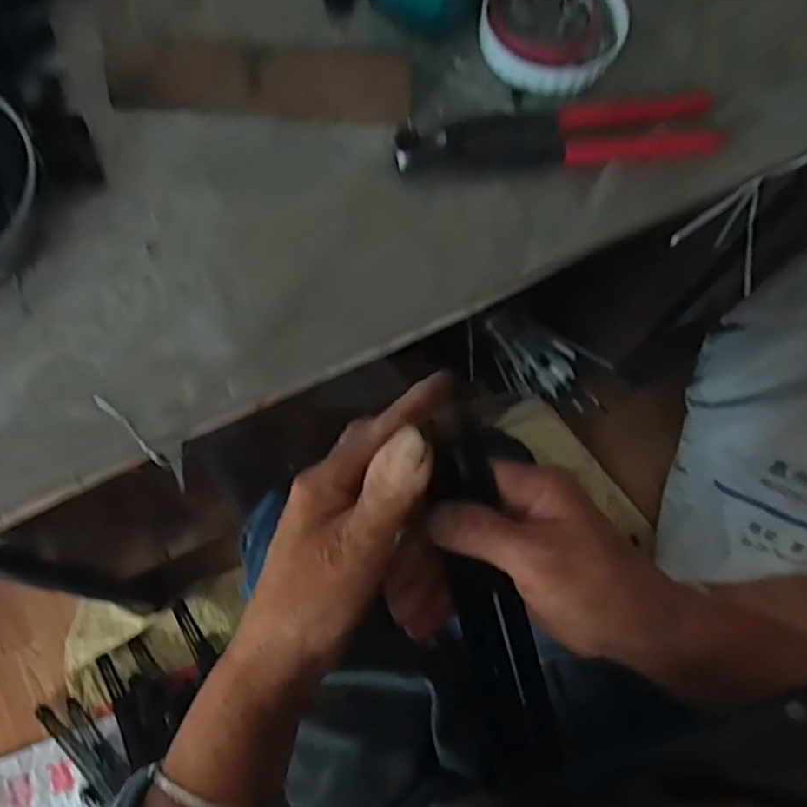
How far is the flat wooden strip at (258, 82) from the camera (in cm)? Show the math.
Endpoints: (105, 74), (412, 88)
Actual size ≈ 18.5 cm
Size in the image = √((412 - 105)² + (88 - 74)²) = 307 px
Focal length ≈ 660 px
Depth = focal length · actual size / size in the image = 660 · 18.5 / 307 = 39.8 cm
